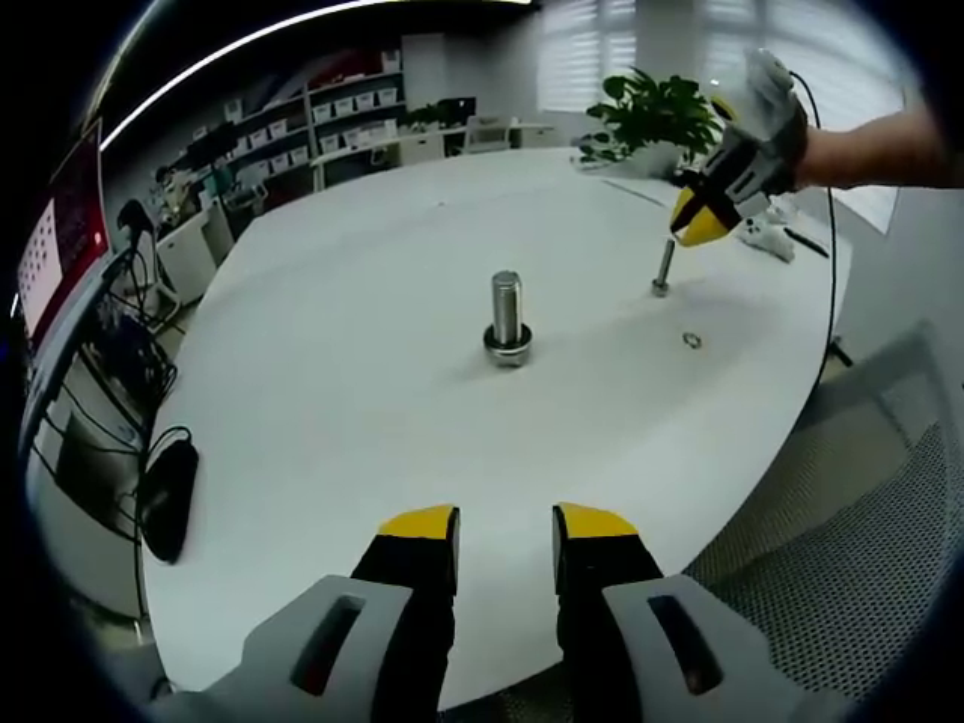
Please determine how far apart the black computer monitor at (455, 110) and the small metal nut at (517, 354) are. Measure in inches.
149.6 in
